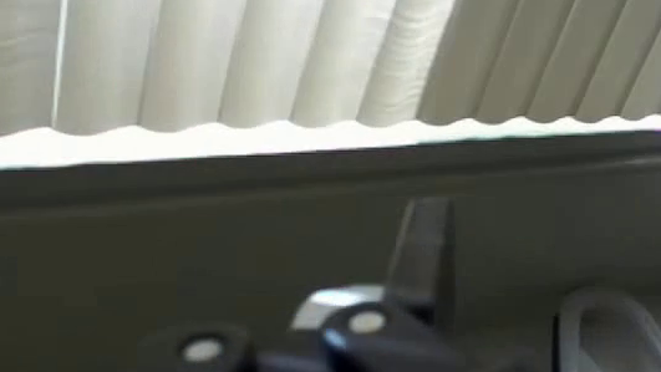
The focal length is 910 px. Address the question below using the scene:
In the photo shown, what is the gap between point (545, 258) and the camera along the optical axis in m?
0.362

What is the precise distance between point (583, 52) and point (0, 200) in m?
0.182

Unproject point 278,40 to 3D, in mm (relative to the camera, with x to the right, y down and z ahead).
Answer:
(-14, -41, 262)

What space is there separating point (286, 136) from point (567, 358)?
0.529 feet

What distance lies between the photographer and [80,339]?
0.296 metres

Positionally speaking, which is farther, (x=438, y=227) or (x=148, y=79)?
(x=148, y=79)

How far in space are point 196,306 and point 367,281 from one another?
0.059 meters

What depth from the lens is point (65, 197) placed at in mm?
266

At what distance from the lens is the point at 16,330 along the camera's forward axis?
0.286 meters

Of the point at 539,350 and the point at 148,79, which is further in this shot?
the point at 539,350

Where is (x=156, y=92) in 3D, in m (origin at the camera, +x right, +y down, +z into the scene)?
(-0.046, -0.026, 0.261)

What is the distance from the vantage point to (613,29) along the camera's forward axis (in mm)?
302

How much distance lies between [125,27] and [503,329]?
205 mm

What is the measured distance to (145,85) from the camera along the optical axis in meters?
0.261

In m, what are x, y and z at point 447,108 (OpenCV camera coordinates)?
(0.038, -0.025, 0.300)

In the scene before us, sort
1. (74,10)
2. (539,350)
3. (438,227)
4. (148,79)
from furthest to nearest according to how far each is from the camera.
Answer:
(539,350), (148,79), (74,10), (438,227)

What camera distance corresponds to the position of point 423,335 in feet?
0.375

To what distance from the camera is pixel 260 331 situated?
324mm

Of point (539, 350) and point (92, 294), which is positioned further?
point (539, 350)

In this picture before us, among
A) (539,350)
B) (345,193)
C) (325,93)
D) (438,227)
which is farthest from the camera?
(539,350)

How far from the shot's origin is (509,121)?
0.314m

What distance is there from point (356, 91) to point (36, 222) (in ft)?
0.308

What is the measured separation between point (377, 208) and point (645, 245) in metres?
0.144
